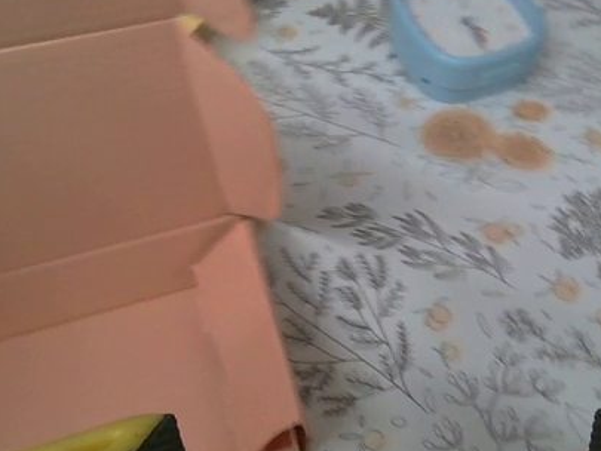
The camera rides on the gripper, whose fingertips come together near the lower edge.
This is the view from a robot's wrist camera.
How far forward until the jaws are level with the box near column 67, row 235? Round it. 14 cm
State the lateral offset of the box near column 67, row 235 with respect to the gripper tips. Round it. 13 cm left
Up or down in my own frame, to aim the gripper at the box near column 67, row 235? down
